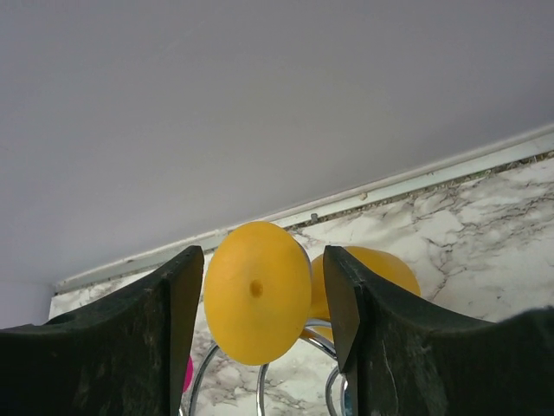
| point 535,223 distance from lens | 0.33 meters. |
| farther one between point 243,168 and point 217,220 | Point 217,220. |
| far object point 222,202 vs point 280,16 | Point 222,202. |
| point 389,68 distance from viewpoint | 0.27 meters. |
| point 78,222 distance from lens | 0.52 meters. |
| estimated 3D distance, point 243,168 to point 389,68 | 0.20 meters. |
